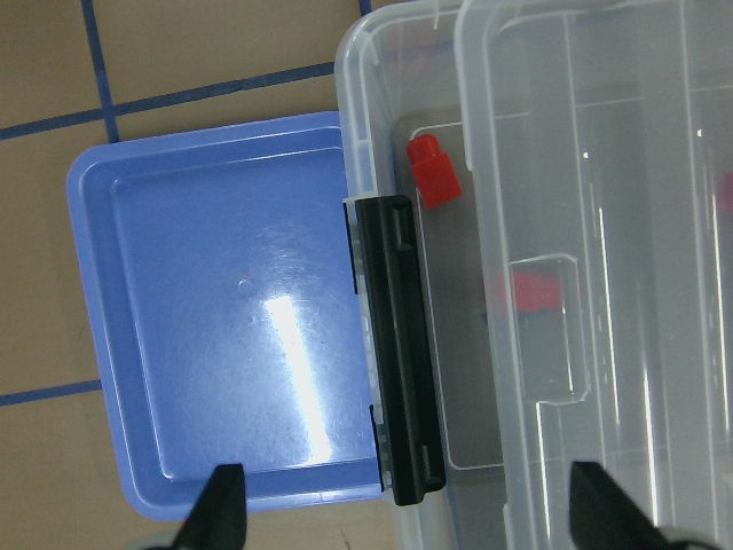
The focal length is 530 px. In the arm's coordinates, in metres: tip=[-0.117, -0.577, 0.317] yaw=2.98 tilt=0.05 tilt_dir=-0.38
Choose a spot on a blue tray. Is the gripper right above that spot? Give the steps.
Blue tray: at (212, 246)
Where the gripper would land: (402, 353)
Error right in the image ≈ -0.166 m
Error up in the image ≈ 0.056 m
Image right, in the arm's axes = (cos(yaw), sin(yaw)) = (cos(2.98), sin(2.98)) = (-0.987, 0.161)
Image up, in the arm's axes = (-sin(yaw), cos(yaw)) = (-0.161, -0.987)
Move = error right * image right + error up * image up = -0.166 * (-0.987, 0.161) + 0.056 * (-0.161, -0.987) = (0.155, -0.082) m
Target = tip + move = (-0.117, -0.577) + (0.155, -0.082) = (0.038, -0.659) m
Distance to move = sqrt(0.155^2 + (-0.082)^2) = 0.175 m
Lined up (within 0.02 m)? 0.175 >= 0.02, so no
